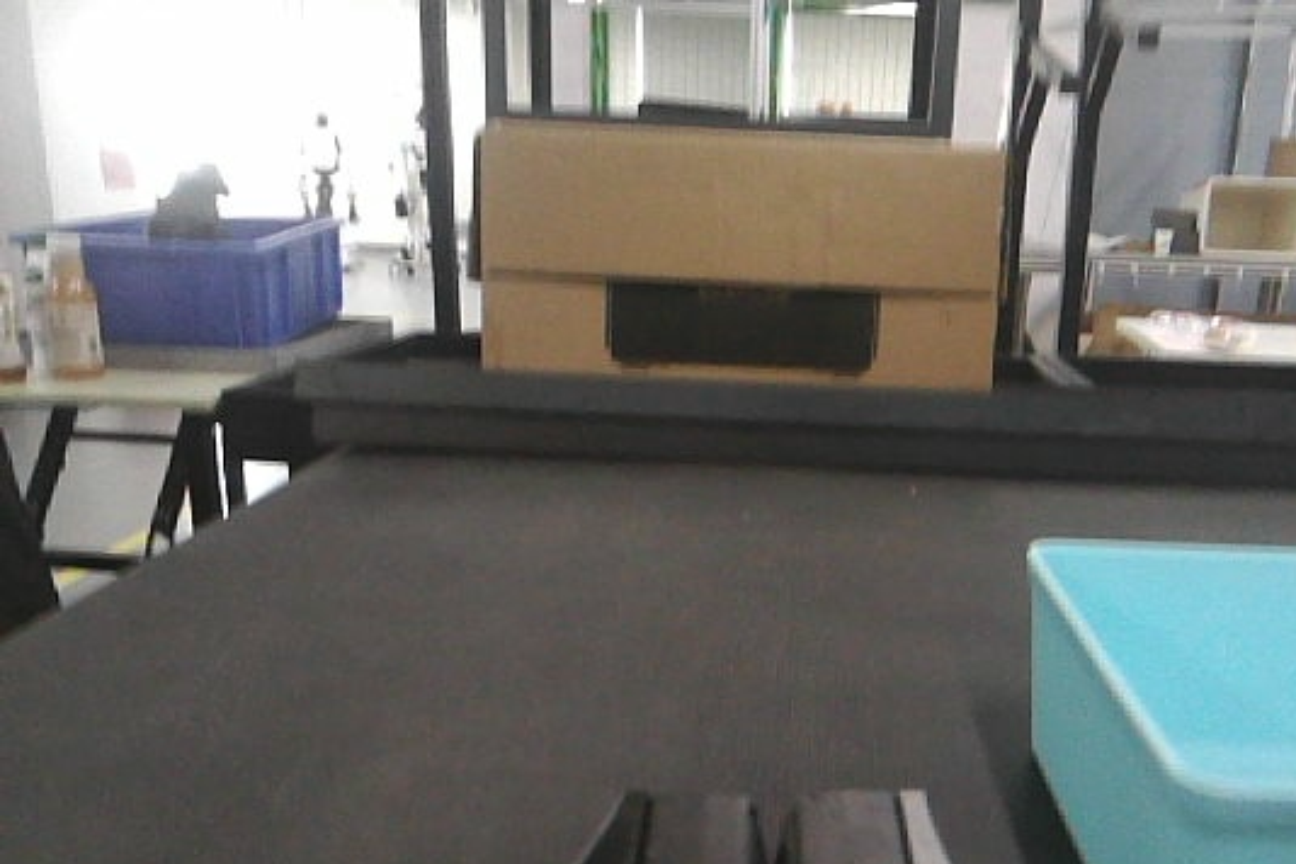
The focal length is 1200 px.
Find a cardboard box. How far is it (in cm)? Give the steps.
Location: (833, 248)
Edge pixels: (484, 242), (998, 267)
Apparent span = √((998 − 484)² + (267 − 242)²) = 515 px
True span ≈ 46.7 cm
Depth = focal length × true span / apparent span = 1200 × 46.7 / 515 = 108.8 cm
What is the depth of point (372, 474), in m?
1.046
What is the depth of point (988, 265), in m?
1.083
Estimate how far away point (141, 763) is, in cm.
53.7
